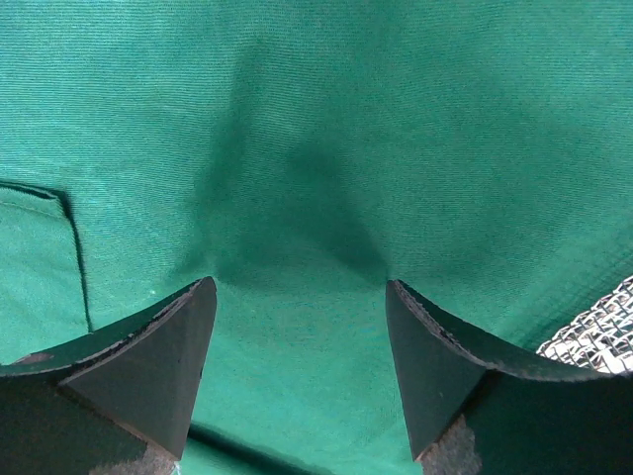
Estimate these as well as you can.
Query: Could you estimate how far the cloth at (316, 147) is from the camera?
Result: 12.2 centimetres
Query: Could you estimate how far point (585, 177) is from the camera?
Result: 12.2 centimetres
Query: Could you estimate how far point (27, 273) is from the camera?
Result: 16.4 centimetres
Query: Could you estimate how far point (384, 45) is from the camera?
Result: 10.3 centimetres
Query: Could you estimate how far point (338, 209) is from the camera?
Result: 13.5 centimetres
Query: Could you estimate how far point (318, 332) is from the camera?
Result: 17.5 centimetres
